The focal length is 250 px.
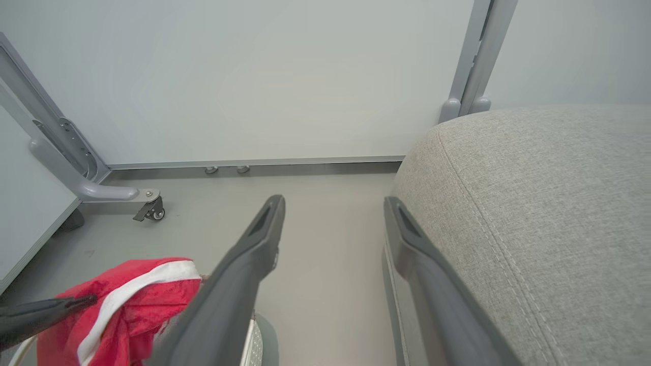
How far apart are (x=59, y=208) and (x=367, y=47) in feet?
2.59

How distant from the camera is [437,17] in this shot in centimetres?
45.2

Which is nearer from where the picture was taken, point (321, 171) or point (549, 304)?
point (549, 304)

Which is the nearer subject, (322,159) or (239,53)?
(239,53)

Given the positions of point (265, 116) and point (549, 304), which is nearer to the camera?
point (549, 304)

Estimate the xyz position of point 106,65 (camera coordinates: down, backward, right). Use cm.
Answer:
(-25.3, -51.7, -47.3)

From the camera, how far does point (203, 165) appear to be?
2.336 ft

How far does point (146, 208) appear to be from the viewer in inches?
24.16

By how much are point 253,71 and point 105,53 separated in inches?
12.30

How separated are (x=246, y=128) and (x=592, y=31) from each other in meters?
0.75

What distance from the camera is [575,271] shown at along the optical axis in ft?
0.50

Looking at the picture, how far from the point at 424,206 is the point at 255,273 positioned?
23.2 cm

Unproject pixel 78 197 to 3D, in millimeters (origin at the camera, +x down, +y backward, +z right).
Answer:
(38, -603, -621)

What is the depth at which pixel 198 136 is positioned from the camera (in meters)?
0.64

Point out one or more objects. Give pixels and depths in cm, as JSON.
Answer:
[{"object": "pale wall panels", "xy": [279, 75], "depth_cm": 53.2}, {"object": "caster", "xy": [148, 209], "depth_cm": 61.4}, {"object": "clothing", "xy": [127, 300], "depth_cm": 24.4}, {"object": "seat", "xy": [533, 204], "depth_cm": 19.4}]

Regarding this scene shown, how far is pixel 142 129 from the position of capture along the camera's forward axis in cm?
63.0

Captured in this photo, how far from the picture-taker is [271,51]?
0.50 meters

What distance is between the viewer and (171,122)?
614 mm
